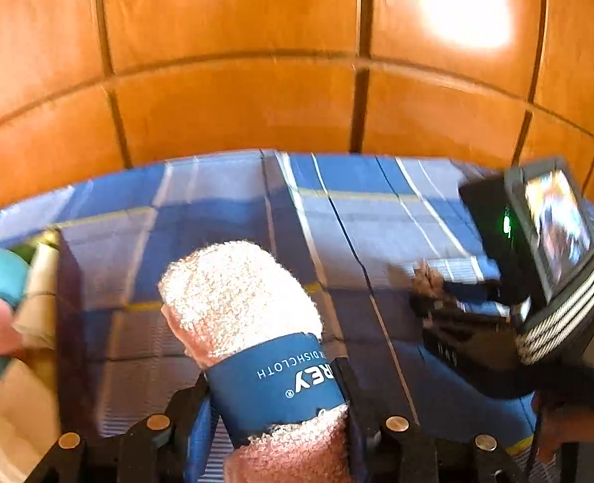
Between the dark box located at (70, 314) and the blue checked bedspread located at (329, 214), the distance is 26.4 centimeters.
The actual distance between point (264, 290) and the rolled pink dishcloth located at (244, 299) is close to 0.8 centimeters.
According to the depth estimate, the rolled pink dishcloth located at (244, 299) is 10.0 centimeters from the camera.
